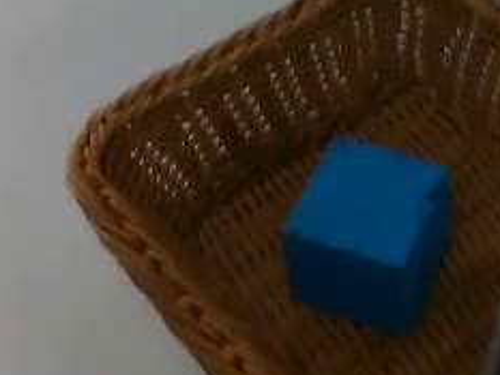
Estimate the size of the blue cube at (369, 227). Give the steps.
Actual size ≈ 6.8 cm
Edge pixels: (341, 315), (394, 152)
Size in the image = √((394 - 341)² + (315 - 152)²) = 171 px
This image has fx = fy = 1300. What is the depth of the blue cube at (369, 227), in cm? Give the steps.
Depth = focal length × actual size / size in the image = 1300 × 6.8 / 171 = 51.7 cm
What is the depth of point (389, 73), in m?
0.603
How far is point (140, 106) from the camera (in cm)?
53.0
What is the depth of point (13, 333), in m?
0.528
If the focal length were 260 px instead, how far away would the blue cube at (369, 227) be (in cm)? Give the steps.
Depth = focal length × actual size / size in the image = 260 × 6.8 / 171 = 10.3 cm
